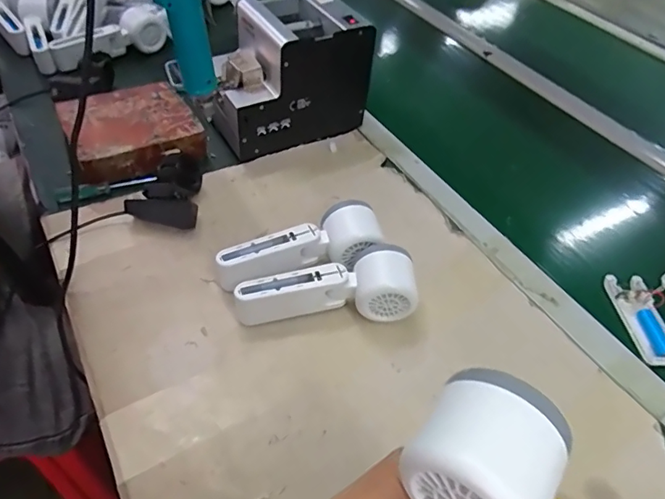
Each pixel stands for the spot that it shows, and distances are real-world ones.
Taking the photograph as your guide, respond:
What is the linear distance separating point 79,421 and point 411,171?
489 mm

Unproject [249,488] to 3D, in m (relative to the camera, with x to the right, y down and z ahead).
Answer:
(-0.061, 0.175, 0.359)

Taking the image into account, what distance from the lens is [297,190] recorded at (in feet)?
1.916

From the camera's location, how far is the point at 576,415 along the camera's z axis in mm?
428

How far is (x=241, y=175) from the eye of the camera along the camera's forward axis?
593mm

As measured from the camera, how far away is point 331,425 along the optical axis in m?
0.397

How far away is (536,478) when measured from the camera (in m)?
0.197

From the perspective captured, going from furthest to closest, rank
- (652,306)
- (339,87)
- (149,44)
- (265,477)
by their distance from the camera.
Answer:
(149,44)
(339,87)
(652,306)
(265,477)

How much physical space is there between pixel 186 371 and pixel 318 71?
36.4 centimetres

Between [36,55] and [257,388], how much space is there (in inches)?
22.59

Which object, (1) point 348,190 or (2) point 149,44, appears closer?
(1) point 348,190

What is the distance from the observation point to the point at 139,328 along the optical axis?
443 mm

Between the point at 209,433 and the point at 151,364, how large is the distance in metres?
0.084

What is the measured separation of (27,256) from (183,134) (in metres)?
0.316

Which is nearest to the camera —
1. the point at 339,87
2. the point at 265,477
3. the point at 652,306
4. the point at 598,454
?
the point at 265,477

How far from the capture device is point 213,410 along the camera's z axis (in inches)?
15.48

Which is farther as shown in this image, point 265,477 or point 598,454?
point 598,454

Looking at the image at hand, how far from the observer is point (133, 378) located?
1.337 ft

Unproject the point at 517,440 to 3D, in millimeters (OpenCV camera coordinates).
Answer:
(75, 77, 200)

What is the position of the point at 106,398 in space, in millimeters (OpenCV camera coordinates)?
(-184, 121, 393)

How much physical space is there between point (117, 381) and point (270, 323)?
13.9 centimetres

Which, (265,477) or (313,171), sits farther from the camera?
(313,171)

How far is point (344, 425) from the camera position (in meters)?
0.398
